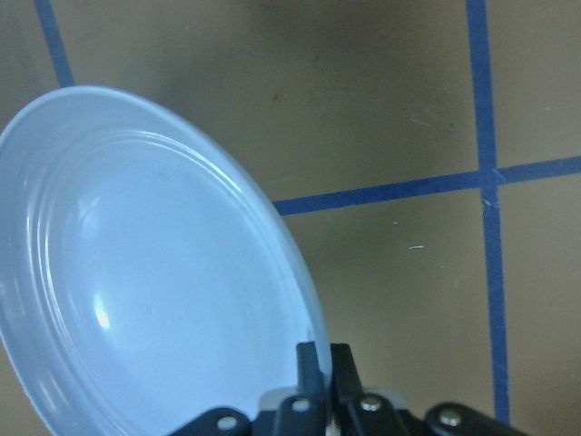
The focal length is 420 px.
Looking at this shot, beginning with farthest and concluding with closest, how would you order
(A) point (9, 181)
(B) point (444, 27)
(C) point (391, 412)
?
(B) point (444, 27)
(A) point (9, 181)
(C) point (391, 412)

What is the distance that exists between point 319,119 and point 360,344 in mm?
151

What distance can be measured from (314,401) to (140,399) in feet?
0.40

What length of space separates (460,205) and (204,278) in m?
0.17

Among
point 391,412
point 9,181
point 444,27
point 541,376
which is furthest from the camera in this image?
point 541,376

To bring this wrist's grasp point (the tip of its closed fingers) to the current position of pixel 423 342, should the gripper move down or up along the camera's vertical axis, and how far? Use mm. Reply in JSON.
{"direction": "down", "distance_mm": 24}

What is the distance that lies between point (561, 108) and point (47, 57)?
0.30 meters

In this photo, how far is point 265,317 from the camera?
150 millimetres

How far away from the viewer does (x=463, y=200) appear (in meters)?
0.25

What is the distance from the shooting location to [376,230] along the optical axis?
0.26 metres

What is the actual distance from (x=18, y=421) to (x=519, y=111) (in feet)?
1.42

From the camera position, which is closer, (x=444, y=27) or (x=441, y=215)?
(x=444, y=27)

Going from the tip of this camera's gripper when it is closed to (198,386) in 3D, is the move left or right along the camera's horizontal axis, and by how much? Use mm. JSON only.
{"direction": "left", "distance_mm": 53}

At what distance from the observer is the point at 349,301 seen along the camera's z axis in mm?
277

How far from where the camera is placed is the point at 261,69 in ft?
0.79

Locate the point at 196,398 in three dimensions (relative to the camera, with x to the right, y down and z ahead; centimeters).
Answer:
(-4.3, 8.1, 19.0)

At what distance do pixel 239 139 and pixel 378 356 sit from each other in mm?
171

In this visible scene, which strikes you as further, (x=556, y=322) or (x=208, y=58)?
(x=556, y=322)

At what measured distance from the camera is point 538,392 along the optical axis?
0.930 feet

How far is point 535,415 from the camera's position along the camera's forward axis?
0.948ft

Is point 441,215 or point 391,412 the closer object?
point 391,412

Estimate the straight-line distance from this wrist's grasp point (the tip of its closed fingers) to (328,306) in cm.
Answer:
11.9

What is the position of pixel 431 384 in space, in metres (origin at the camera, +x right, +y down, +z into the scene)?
(0.096, 0.114, 0.289)

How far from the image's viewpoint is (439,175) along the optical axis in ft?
0.82

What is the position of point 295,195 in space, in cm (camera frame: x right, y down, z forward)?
(0.2, -1.5, 26.1)

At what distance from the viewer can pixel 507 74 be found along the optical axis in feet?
0.75

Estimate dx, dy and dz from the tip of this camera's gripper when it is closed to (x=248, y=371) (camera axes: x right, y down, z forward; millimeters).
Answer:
(-29, 2, 6)
